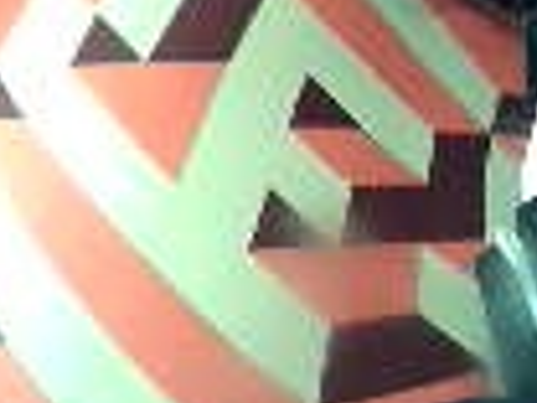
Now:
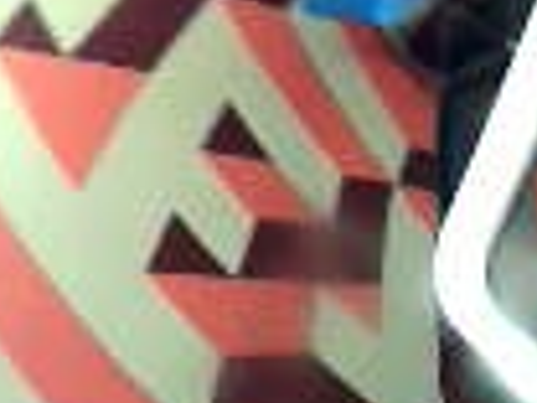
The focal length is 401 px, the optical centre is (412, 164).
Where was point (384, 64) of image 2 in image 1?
[460, 12]
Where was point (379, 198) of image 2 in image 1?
[474, 152]
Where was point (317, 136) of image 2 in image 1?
[402, 95]
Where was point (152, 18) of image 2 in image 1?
[220, 9]
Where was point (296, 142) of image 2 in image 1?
[383, 103]
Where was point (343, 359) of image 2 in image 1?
[451, 316]
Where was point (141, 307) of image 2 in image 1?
[249, 287]
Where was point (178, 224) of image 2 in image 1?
[275, 202]
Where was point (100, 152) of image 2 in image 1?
[191, 146]
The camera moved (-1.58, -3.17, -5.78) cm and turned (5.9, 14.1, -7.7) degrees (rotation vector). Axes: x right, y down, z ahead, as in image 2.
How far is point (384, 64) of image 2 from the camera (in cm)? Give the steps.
Match in image 1: (460, 12)
Lens distortion: too large to triangulate
Depth ≈ 252.0 cm
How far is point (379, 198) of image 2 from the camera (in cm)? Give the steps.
Match in image 1: (474, 152)
Lens distortion: small
Without the rotation = (474, 152) rotated by (-5.9, -14.1, 7.7) degrees = (373, 195)
Parallax in x = 373 − 379 = -6 px, too small to triangulate
Depth ≈ 195.2 cm
